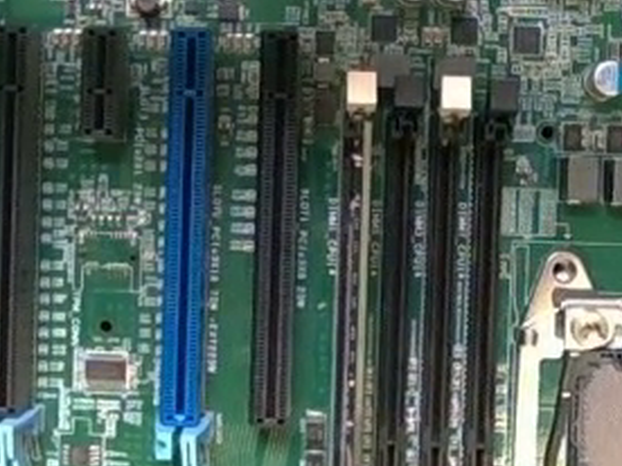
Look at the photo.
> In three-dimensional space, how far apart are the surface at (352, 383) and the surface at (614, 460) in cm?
6.4cm
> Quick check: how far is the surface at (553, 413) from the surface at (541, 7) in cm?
9.6cm
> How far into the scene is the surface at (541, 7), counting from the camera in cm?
20.8cm
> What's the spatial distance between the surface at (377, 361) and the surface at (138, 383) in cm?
5.7cm
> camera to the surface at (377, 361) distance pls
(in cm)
21.1cm
